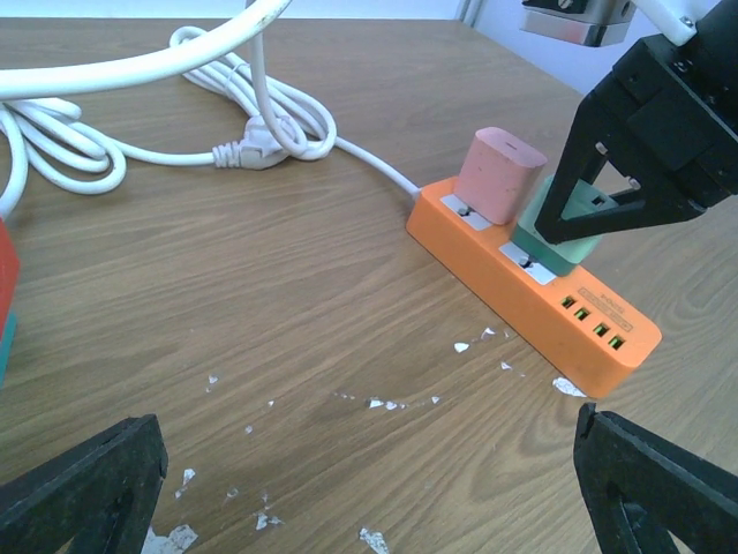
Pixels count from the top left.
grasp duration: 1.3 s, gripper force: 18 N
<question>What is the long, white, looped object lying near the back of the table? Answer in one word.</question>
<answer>Cable</answer>
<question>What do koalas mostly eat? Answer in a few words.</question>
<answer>Eucalyptus leaves</answer>
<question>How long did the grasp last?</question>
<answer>The grasp lasted 1.3 s.</answer>
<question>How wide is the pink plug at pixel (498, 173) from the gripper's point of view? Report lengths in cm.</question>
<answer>My estimate is 4.2 cm.</answer>
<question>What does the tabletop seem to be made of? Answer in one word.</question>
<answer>Wood</answer>
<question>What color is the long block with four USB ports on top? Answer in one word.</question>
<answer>Orange</answer>
